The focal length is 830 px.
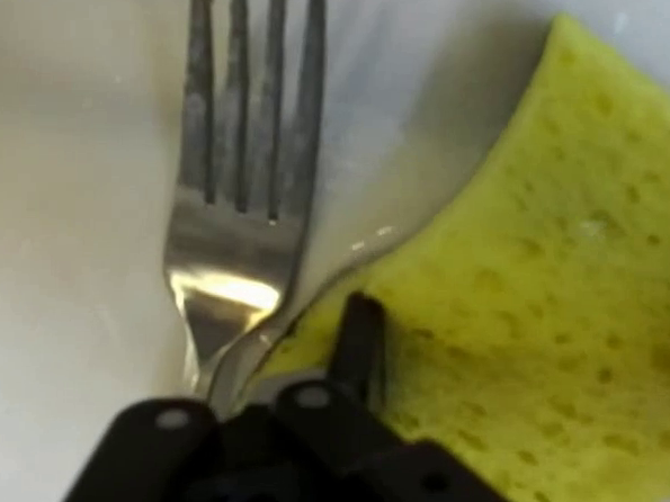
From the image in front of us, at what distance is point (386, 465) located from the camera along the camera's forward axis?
96 millimetres

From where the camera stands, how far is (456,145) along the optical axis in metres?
0.153

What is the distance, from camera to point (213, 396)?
175 millimetres

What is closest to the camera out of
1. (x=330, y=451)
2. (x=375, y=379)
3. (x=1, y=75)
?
(x=330, y=451)

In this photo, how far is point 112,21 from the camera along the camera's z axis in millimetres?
157

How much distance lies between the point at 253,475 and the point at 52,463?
90 mm

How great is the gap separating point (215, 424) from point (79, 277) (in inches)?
2.65

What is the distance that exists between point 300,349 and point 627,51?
84 mm

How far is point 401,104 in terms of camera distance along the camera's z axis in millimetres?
153

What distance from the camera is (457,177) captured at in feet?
0.508

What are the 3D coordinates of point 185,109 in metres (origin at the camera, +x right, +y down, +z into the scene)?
(-0.028, -0.026, 0.158)

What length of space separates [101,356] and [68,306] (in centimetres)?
1.2

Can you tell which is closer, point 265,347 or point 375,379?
point 375,379

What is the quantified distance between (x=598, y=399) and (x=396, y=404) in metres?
0.038

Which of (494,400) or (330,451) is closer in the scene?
(330,451)

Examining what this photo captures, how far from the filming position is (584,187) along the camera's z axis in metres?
0.141

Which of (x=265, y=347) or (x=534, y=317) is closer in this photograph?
(x=534, y=317)

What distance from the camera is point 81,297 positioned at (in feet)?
0.571

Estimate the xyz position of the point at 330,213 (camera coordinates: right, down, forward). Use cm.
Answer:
(-0.1, -0.7, 16.1)

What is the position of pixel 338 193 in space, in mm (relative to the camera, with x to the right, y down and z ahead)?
(1, -11, 159)

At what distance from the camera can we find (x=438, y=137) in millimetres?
153

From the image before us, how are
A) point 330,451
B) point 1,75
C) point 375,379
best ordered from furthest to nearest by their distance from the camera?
point 1,75 > point 375,379 > point 330,451

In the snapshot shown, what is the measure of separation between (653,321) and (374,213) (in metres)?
0.055
